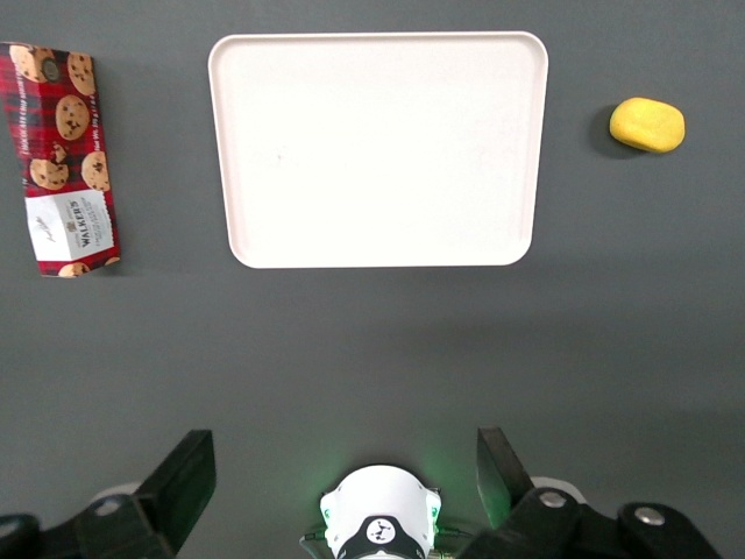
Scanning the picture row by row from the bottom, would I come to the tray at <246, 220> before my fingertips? Nope.
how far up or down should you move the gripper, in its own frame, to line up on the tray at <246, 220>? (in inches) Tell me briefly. It's 2.6 inches up in the gripper's frame.
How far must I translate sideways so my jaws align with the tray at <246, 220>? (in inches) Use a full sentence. The side-to-side move that centers the gripper on the tray at <246, 220> is 5.8 inches left.
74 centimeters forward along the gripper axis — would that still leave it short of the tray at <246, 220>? nope
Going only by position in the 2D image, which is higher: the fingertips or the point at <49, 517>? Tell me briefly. In the 2D image, the fingertips appear higher than the point at <49, 517>.
